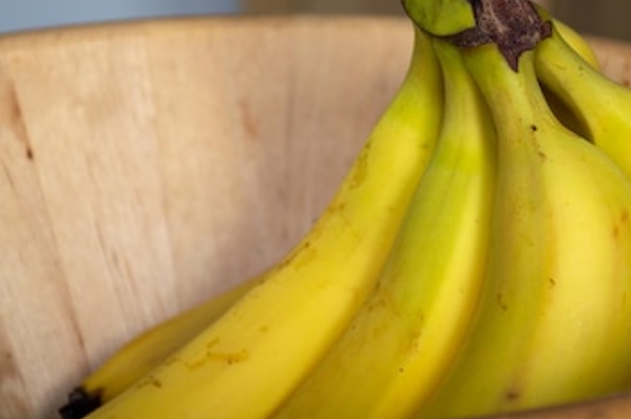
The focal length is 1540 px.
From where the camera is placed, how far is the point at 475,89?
473 millimetres

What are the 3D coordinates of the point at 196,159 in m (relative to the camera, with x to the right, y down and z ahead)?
(-0.05, -0.02, 0.62)

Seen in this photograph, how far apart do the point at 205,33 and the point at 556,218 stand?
0.79 ft

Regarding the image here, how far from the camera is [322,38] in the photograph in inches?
24.9

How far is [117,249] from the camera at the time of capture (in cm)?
60

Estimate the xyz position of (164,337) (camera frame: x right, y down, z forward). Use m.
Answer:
(-0.06, 0.05, 0.57)

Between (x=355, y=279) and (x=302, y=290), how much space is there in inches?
0.7

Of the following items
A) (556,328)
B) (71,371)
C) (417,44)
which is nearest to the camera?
(556,328)

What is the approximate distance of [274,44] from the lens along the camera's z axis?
2.07 ft

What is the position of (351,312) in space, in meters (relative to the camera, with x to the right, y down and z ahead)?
(0.01, 0.03, 0.50)

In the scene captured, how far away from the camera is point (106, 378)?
56 centimetres

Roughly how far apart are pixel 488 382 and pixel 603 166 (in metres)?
0.08

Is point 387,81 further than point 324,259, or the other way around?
point 387,81

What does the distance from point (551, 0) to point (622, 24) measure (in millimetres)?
648

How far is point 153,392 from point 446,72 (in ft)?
0.44

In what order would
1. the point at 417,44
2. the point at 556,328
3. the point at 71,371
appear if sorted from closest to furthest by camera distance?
1. the point at 556,328
2. the point at 417,44
3. the point at 71,371

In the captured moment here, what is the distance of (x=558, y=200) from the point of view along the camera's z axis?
16.8 inches

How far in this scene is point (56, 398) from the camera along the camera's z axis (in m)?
0.58

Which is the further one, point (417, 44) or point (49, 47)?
point (49, 47)

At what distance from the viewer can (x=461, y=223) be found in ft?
1.50

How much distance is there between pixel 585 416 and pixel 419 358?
18 cm

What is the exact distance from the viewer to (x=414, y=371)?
1.46ft

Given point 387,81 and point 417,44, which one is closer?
point 417,44
